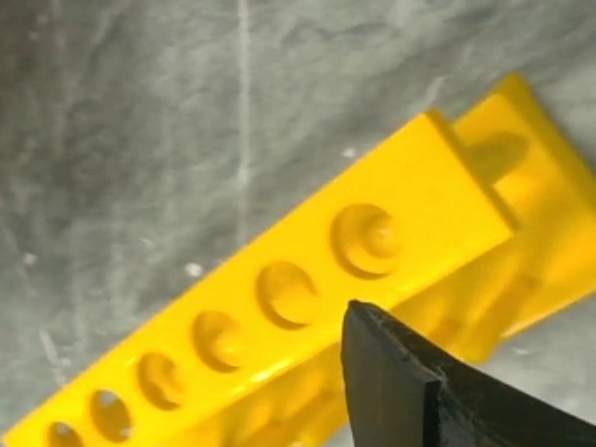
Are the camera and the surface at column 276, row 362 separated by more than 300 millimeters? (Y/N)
N
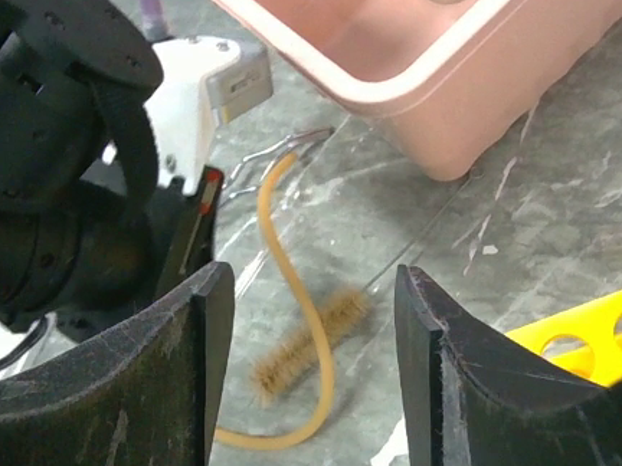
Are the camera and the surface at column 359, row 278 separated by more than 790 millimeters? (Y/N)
N
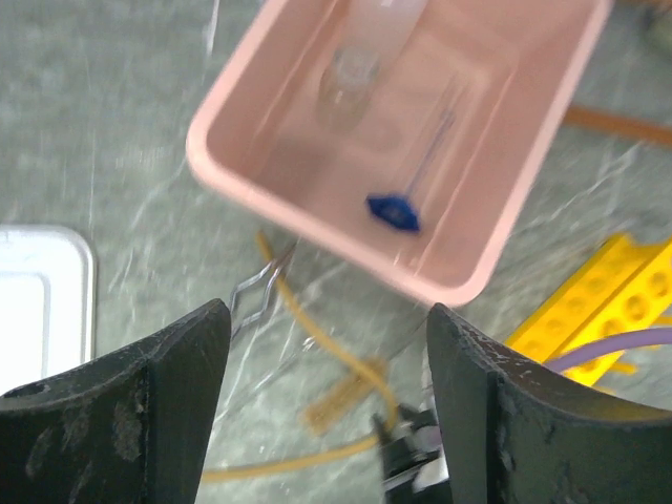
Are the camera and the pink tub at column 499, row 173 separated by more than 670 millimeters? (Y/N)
N
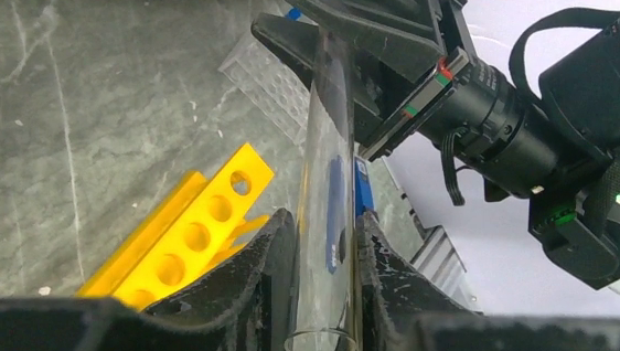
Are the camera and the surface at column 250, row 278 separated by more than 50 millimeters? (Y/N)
Y
